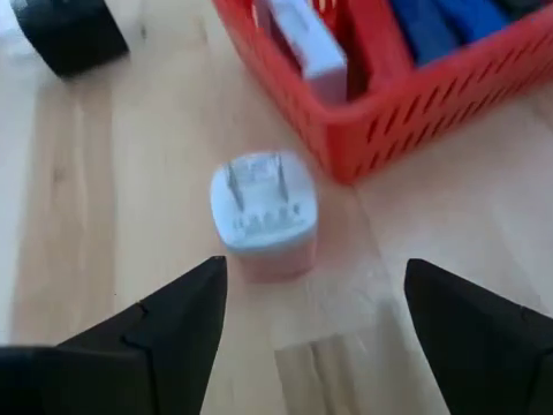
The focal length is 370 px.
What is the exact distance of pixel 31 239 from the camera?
149 millimetres

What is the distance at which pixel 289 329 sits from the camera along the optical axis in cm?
12.3

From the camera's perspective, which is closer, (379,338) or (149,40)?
(379,338)

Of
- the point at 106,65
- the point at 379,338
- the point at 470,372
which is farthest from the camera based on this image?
the point at 106,65

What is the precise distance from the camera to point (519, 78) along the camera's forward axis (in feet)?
0.475

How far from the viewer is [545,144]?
0.146 meters

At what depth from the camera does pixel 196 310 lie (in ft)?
0.259

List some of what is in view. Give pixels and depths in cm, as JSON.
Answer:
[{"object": "white plug adapter", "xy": [264, 212], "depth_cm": 10.5}]

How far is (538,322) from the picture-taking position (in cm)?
6.7

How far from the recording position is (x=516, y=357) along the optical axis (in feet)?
0.205

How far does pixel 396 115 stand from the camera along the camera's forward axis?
0.120 metres

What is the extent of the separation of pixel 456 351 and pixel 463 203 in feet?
0.239

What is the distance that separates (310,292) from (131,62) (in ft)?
0.488

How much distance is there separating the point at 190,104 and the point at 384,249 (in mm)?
109

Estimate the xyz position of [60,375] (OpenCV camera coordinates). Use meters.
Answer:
(-0.023, 0.017, 0.039)

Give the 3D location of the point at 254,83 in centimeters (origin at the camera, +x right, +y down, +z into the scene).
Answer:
(-1.1, -5.8, 17.7)

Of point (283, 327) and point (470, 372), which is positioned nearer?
point (470, 372)

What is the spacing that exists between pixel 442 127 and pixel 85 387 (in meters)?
0.146
